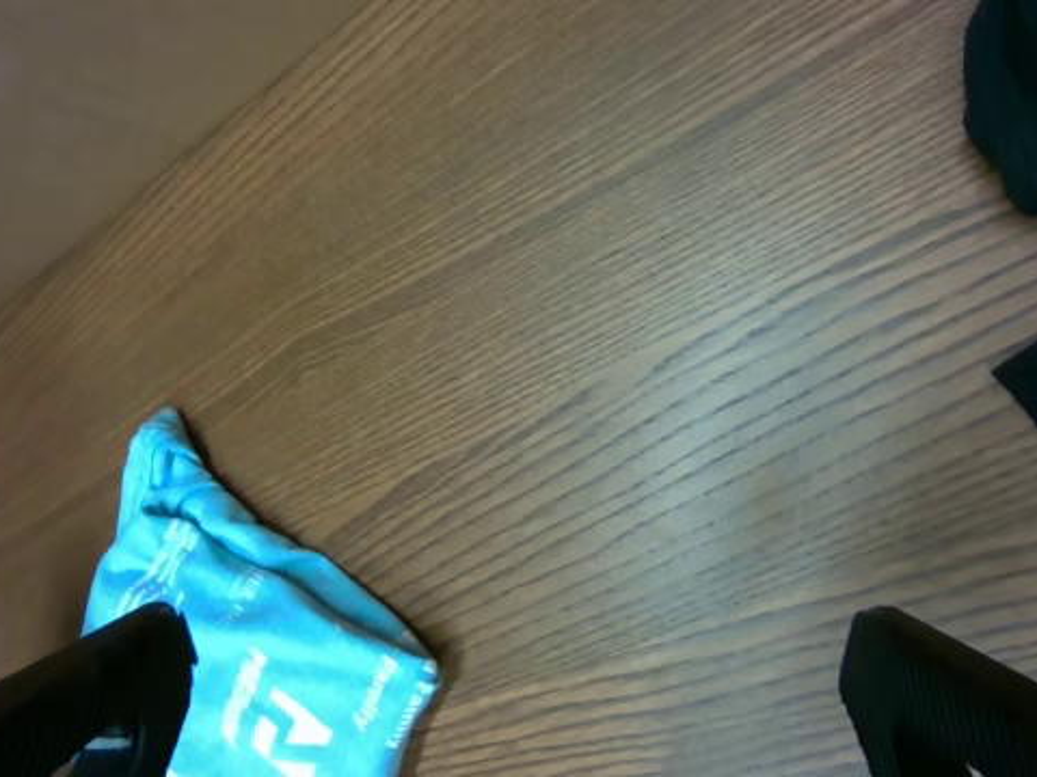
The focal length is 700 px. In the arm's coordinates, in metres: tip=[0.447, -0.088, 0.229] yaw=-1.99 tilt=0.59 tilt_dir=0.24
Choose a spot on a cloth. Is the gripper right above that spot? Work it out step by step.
Cloth: at (314, 676)
Where the gripper would land: (721, 479)
Gap right in the image: about -0.204 m
Gap up in the image: about -0.110 m
Image right, in the arm's axes = (cos(yaw), sin(yaw)) = (cos(-1.99), sin(-1.99)) = (-0.407, -0.913)
Image up, in the arm's axes = (-sin(yaw), cos(yaw)) = (0.913, -0.407)
Move = gap right * image right + gap up * image up = -0.204 * (-0.407, -0.913) + (-0.110) * (0.913, -0.407) = (-0.017, 0.231) m
Goal = tip + move = (0.447, -0.088) + (-0.017, 0.231) = (0.430, 0.143) m
Length of the move = sqrt((-0.017)^2 + 0.231^2) = 0.232 m
Lined up (within 0.02 m)? 0.232 >= 0.02, so no
